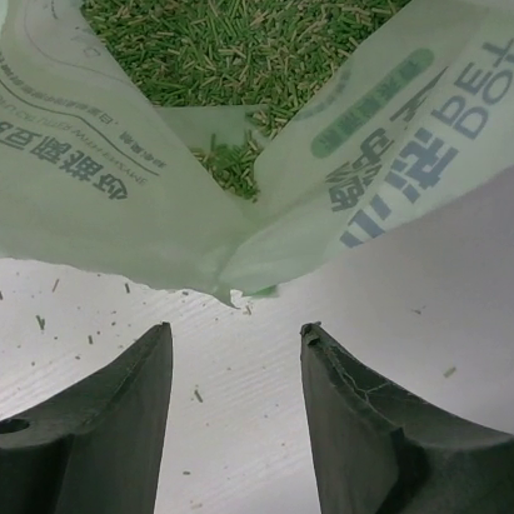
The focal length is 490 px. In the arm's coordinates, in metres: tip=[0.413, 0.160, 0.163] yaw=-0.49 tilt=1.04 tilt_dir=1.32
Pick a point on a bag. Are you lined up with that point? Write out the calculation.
Bag: pixel (33, 153)
Going straight down, the gripper lands at: (334, 332)
Gap right in the picture ~ -0.067 m
Gap up in the picture ~ 0.060 m
Picture right, in the arm's axes = (cos(yaw), sin(yaw)) = (cos(-0.49), sin(-0.49)) = (0.882, -0.471)
Picture up, in the arm's axes = (-sin(yaw), cos(yaw)) = (0.471, 0.882)
Move = gap right * picture right + gap up * picture up = -0.067 * (0.882, -0.471) + 0.060 * (0.471, 0.882) = (-0.031, 0.084) m
Goal = tip + move = (0.413, 0.160) + (-0.031, 0.084) = (0.382, 0.244) m
Length of the move = sqrt((-0.031)**2 + 0.084**2) = 0.090 m
Lined up (within 0.02 m)? 0.090 >= 0.02, so no
